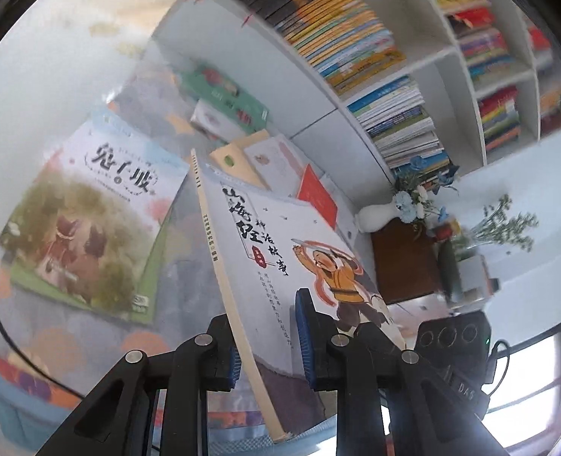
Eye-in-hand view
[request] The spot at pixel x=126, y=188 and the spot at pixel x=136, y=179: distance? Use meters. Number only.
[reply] 0.018
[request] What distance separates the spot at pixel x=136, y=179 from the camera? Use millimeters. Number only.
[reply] 231
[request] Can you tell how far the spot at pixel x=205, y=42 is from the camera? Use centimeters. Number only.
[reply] 38.8
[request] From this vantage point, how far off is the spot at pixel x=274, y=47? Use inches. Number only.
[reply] 16.2
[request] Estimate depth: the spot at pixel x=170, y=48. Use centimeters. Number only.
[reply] 37.8
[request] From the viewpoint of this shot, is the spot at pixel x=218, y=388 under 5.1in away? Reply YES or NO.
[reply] YES
